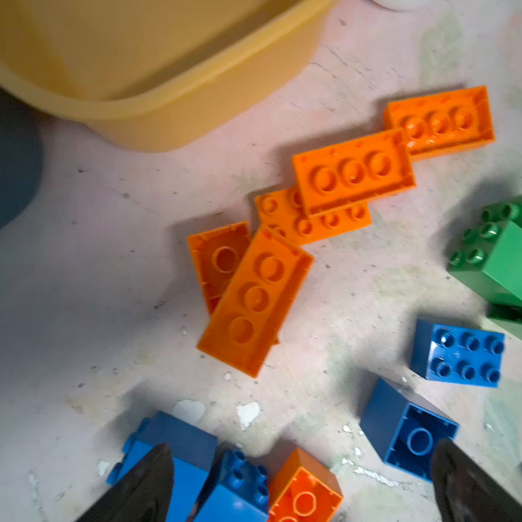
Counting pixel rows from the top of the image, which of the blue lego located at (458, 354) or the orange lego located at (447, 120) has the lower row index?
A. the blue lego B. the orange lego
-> B. the orange lego
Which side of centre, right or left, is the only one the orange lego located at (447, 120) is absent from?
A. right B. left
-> B. left
